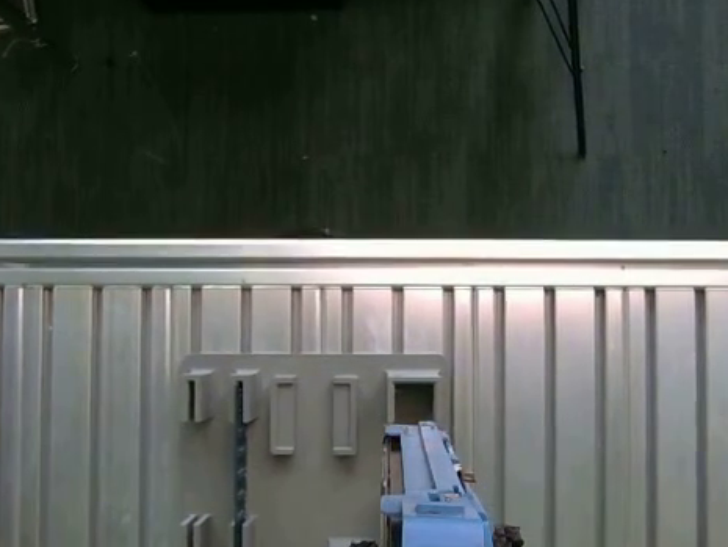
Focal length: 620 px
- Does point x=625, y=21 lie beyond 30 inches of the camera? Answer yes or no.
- Yes.
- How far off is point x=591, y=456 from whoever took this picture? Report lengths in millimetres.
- 469 millimetres.
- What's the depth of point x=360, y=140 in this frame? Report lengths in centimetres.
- 132.6 centimetres.
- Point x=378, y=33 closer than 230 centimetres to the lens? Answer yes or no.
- Yes.
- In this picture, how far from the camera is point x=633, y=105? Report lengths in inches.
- 51.6 inches.
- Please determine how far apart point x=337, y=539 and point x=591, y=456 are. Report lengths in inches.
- 8.1 inches.
